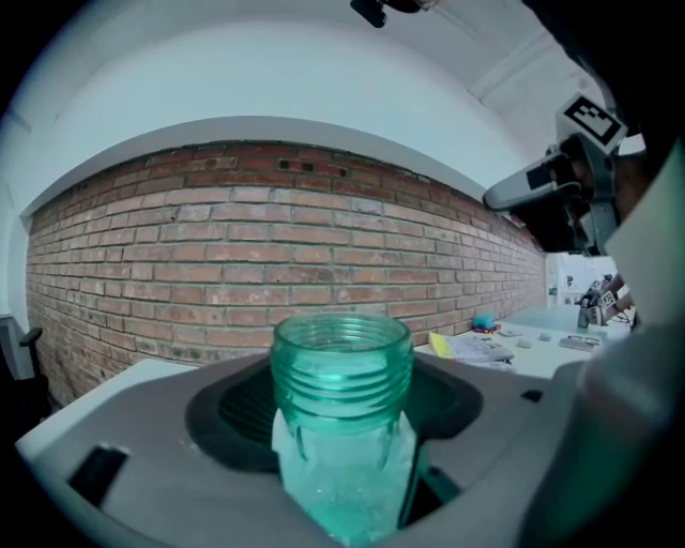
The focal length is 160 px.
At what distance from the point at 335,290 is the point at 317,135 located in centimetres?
46.9

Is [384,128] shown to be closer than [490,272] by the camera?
Yes

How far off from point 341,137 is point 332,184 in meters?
0.149

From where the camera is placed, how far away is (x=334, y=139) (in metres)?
0.403

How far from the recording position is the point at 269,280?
0.424 m

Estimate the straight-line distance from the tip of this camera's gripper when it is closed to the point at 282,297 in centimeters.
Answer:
36.4

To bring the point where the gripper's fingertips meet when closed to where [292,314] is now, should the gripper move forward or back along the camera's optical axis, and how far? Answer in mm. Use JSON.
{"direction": "forward", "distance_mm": 329}

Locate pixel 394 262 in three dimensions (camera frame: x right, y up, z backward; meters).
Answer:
(0.186, 0.042, -0.537)

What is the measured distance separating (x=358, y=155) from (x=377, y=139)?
5.34 inches

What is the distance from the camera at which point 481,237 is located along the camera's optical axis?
0.709 meters

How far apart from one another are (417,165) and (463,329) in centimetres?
74.6

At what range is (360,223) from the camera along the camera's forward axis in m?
0.508

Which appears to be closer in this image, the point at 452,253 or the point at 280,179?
the point at 280,179

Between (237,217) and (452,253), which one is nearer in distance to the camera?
(237,217)

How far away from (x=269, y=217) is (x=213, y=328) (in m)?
0.353

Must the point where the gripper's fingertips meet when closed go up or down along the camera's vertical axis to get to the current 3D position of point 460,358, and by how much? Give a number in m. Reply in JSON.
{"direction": "down", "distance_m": 0.189}

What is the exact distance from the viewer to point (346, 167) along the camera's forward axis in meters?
0.503

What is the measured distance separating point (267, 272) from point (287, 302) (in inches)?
3.97

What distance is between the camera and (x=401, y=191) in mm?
563

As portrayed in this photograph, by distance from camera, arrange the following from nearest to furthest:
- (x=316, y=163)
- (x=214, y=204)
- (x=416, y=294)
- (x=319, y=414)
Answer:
(x=319, y=414) → (x=214, y=204) → (x=316, y=163) → (x=416, y=294)

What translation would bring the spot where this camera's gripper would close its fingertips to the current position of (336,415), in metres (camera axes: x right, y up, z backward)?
(-0.009, -0.002, 0.059)

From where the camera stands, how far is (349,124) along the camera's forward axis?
356 mm

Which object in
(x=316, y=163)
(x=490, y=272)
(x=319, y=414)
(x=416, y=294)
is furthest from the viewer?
(x=490, y=272)

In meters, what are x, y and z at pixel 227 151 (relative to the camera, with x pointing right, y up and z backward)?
(-0.373, 0.411, -0.392)

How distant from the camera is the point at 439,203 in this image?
2.030ft

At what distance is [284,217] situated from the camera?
1.453 feet

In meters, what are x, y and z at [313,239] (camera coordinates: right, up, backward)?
(-0.079, 0.105, -0.463)
